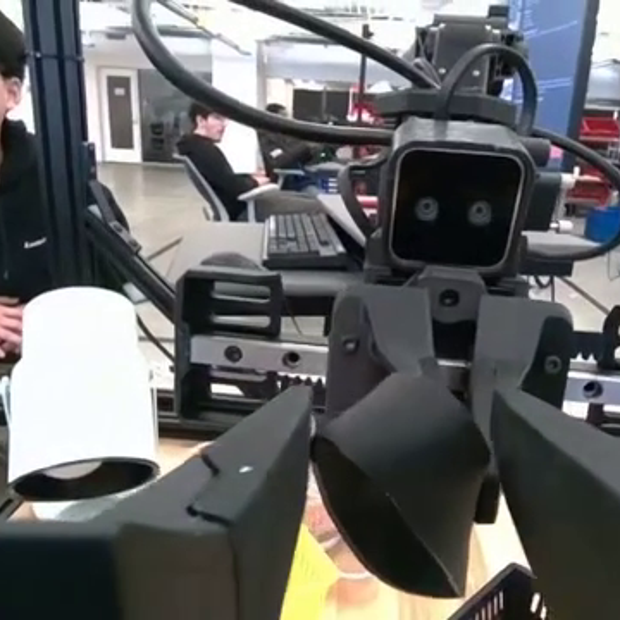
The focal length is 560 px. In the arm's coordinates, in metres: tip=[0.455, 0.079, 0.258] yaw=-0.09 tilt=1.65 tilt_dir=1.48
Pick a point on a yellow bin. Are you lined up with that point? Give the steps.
Yellow bin: at (312, 576)
Where the gripper would land, going straight down: (401, 428)
Offset right in the image: about -0.024 m
Offset up in the image: about 0.196 m (measured in the arm's xy plane; from this camera angle, the point appears below the landing spot)
Image right, in the arm's axes = (cos(yaw), sin(yaw)) = (cos(-0.09), sin(-0.09)) = (0.996, -0.090)
Image up, in the arm's axes = (-sin(yaw), cos(yaw)) = (0.090, 0.996)
Move = offset right * image right + offset up * image up = -0.024 * (0.996, -0.090) + 0.196 * (0.090, 0.996) = (-0.006, 0.197) m
New position = tip + move = (0.455, 0.079) + (-0.006, 0.197) = (0.449, 0.276) m
Distance to move = sqrt((-0.006)^2 + 0.197^2) = 0.197 m
Lined up (within 0.02 m)? 0.197 >= 0.02, so no
